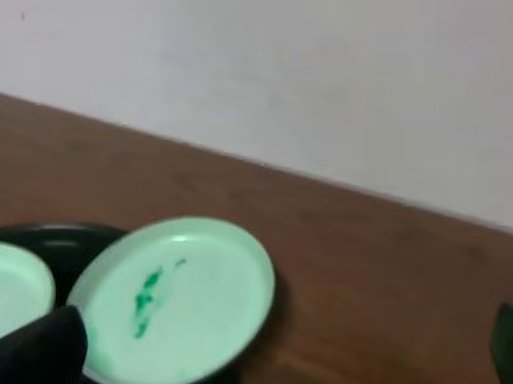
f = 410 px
In this image, the depth of the back plate at x=177, y=298 is roughly 15in.
The sideways correction needed to align the end effector with the back plate at x=177, y=298 is 4in left.
